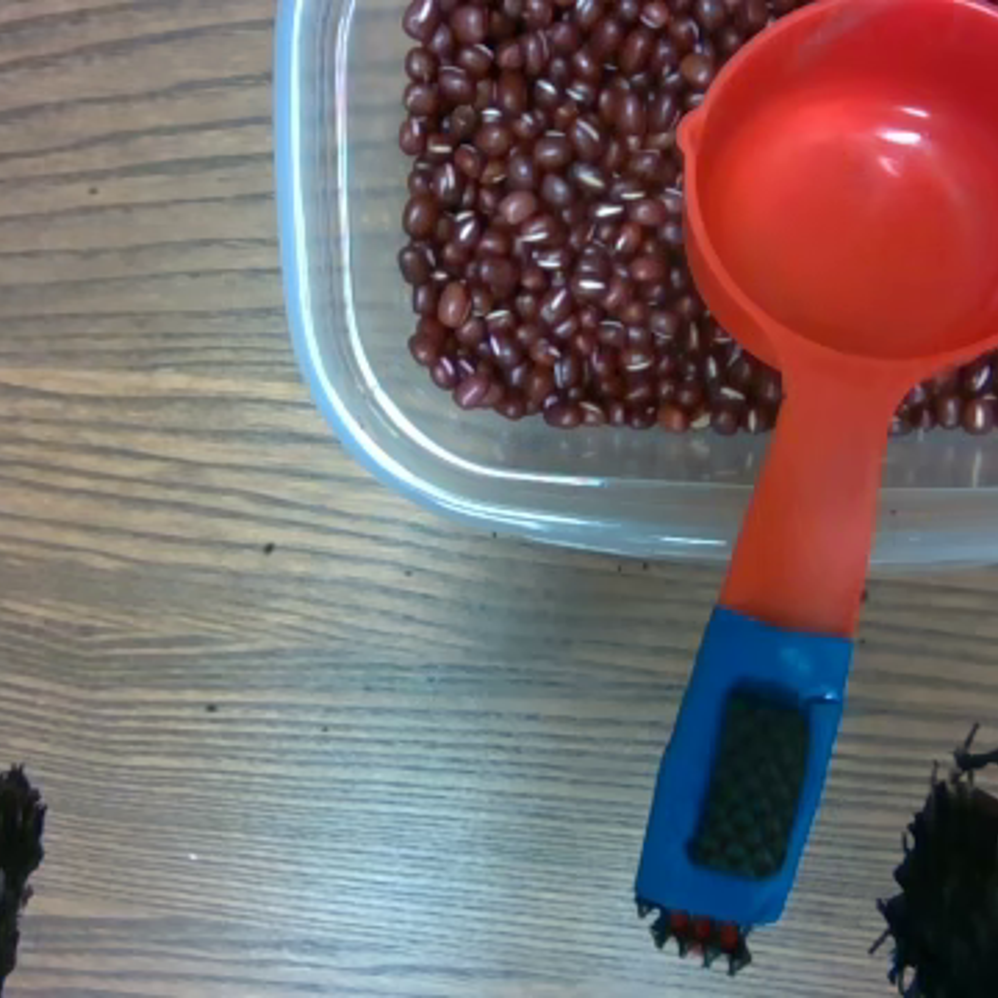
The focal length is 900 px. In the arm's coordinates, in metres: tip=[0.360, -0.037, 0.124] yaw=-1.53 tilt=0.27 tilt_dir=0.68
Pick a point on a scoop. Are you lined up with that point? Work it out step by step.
Scoop: pixel (905, 198)
Spot straight below the gripper: (572, 528)
Error right in the image: about 0.060 m
Error up in the image: about 0.074 m
Image right, in the arm's axes = (cos(yaw), sin(yaw)) = (cos(-1.53), sin(-1.53)) = (0.041, -0.999)
Image up, in the arm's axes = (-sin(yaw), cos(yaw)) = (0.999, 0.041)
Move = error right * image right + error up * image up = 0.060 * (0.041, -0.999) + 0.074 * (0.999, 0.041) = (0.076, -0.057) m
Target = tip + move = (0.360, -0.037) + (0.076, -0.057) = (0.436, -0.094) m
Distance to move = sqrt(0.076^2 + (-0.057)^2) = 0.095 m
Lined up (within 0.02 m)? 0.095 >= 0.02, so no
